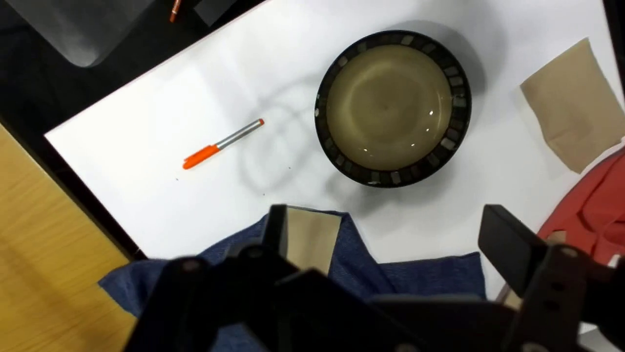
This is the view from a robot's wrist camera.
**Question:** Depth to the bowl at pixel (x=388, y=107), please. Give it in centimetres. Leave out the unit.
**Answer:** 50.8

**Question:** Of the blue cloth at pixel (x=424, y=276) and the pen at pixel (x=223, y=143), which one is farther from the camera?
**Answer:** blue cloth

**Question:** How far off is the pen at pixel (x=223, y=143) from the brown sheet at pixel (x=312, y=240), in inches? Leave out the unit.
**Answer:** 8.1

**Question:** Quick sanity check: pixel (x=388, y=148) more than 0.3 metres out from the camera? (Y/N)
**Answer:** Y

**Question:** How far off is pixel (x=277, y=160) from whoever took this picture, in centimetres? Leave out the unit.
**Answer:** 53.3

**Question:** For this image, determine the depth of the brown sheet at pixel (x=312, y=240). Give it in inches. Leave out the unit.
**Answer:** 22.6

